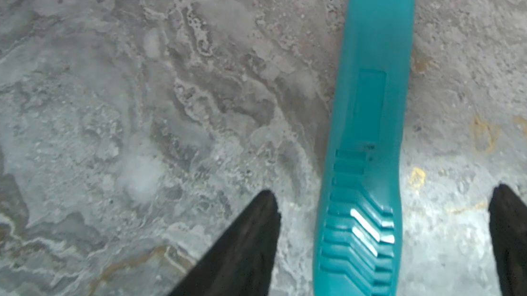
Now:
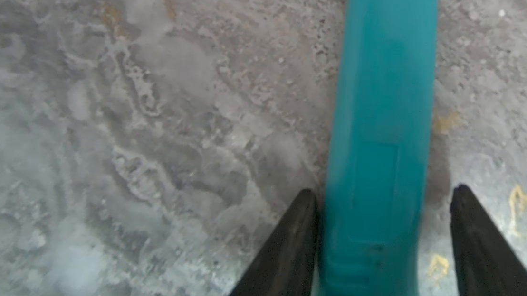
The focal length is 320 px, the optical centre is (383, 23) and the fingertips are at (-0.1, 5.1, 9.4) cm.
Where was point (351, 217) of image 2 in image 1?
[352, 124]
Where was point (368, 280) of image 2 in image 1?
[363, 170]
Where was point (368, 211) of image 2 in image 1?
[364, 120]
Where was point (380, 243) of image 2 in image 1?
[372, 143]
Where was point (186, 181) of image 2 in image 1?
[228, 106]
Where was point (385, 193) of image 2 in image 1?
[377, 107]
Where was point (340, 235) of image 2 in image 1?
[343, 137]
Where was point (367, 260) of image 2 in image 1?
[363, 155]
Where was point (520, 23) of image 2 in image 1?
out of view
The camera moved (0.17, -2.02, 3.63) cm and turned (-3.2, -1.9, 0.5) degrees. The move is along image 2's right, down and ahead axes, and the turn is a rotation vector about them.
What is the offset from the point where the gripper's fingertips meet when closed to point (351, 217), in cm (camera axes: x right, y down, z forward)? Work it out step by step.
In image 1: (352, 124)
Lens distortion: small
Corrected for the turn = (352, 124) rotated by (3.2, 1.9, -0.5) degrees = (364, 105)
Shift in y = 105 − 217 = -112 px
Pixels from centre = 105 − 23 = 82 px
Depth = (focal length × move down − pixels from centre × move ahead) ÷ shift = (320 × (-2.02) − 82 × 3.63) ÷ (-112) = (-646.4 − 297.66) ÷ (-112) = -944.06 ÷ (-112) = 8.4 cm
Right of the camera ≈ -0.8 cm
Down from the camera ≈ 4.8 cm
From the fingertips = (right, down, depth) − fingertips = (-0.8, 4.8, 8.4) − (-0.1, 5.1, 9.4) = (-0.7, -0.3, -1.0) cm
Is that point where the fingertips would close? yes
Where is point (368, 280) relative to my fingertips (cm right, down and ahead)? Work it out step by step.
In image 1: (363, 170)
Lens distortion: small
Corrected for the turn = (363, 170) rotated by (3.2, 1.9, -0.5) degrees = (375, 149)
Shift in y = 149 − 280 = -131 px
Pixels from centre = 149 − 23 = 126 px
Depth = (focal length × move down − pixels from centre × move ahead) ÷ shift = (320 × (-2.02) − 126 × 3.63) ÷ (-131) = (-646.4 − 457.38) ÷ (-131) = -1103.78 ÷ (-131) = 8.4 cm
Right of the camera ≈ -0.4 cm
Down from the camera ≈ 6.3 cm
From the fingertips = (right, down, depth) − fingertips = (-0.4, 6.3, 8.4) − (-0.1, 5.1, 9.4) = (-0.3, 1.2, -1.0) cm
Is that point where the fingertips would close? yes
